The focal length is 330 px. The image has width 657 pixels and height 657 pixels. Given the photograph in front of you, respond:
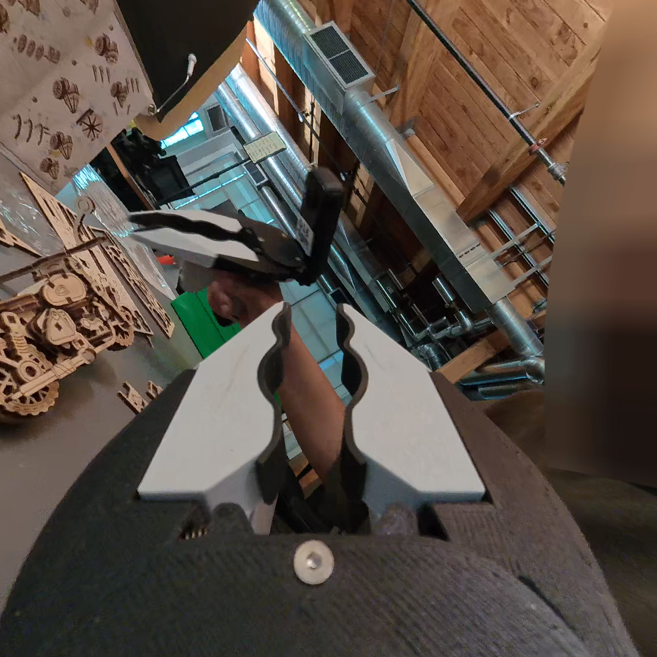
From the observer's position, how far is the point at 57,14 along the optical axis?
0.26 m

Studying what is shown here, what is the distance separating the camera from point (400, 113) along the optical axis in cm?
337.2

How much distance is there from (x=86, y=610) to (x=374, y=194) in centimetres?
500.1

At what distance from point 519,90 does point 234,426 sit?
3400mm

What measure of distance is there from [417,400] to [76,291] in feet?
0.60

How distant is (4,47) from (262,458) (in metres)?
0.37

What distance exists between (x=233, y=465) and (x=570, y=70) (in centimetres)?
274.5

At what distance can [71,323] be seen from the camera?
158mm

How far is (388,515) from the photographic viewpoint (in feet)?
0.20

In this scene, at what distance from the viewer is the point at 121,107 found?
14.20 inches

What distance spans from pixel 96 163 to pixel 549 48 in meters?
3.10

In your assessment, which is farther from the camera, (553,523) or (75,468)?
(75,468)

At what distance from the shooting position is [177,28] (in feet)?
1.27

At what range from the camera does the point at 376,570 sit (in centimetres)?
4.9

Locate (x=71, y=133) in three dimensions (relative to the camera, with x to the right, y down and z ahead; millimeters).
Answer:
(-258, -194, 329)

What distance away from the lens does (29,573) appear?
52mm

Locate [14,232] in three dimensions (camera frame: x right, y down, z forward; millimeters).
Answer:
(-217, -66, 224)

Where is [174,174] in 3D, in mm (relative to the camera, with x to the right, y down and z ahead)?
(-1360, -1341, 2907)

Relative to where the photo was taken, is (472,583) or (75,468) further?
(75,468)

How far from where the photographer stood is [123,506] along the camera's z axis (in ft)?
0.19
